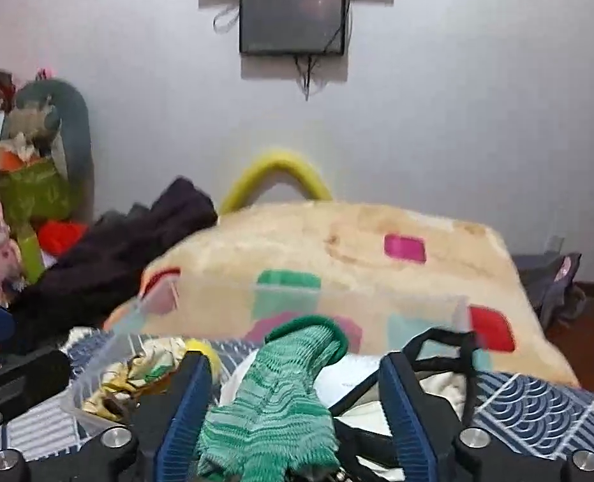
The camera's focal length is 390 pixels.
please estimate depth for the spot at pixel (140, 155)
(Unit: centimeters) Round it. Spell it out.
one hundred sixty-five centimetres
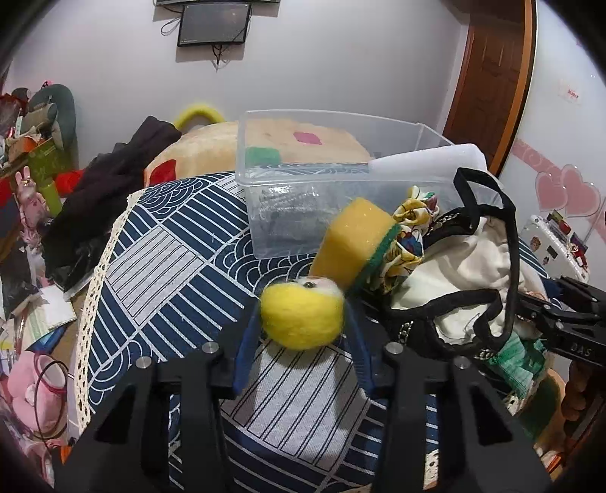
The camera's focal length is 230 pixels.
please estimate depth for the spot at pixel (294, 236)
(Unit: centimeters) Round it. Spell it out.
sixteen centimetres
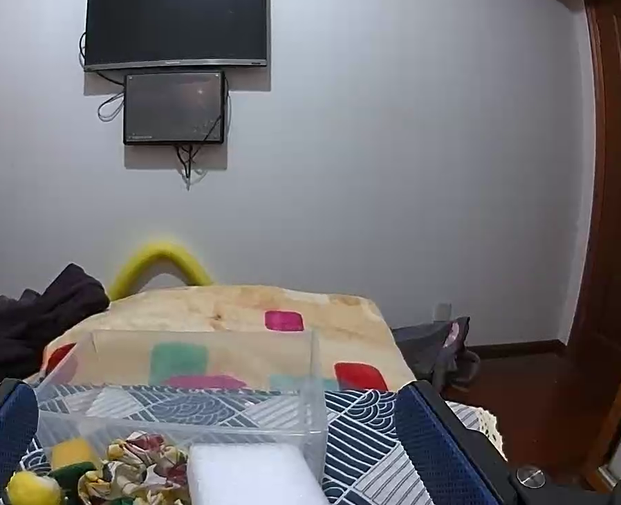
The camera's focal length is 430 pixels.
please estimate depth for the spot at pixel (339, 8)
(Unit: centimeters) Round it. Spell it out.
one hundred fifty-seven centimetres
